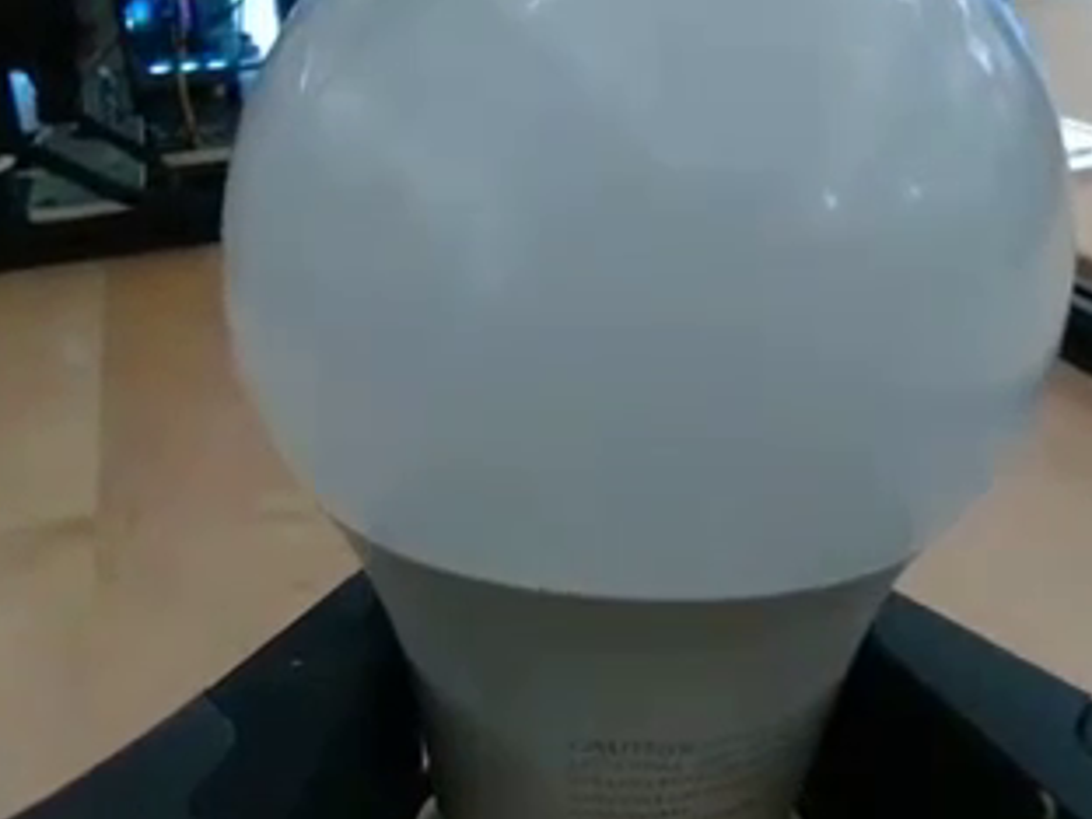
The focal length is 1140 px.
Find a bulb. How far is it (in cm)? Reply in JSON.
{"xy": [649, 257], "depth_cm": 5.7}
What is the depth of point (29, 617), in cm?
27.1
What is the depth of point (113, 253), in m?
0.512
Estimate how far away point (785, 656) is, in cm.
6.9
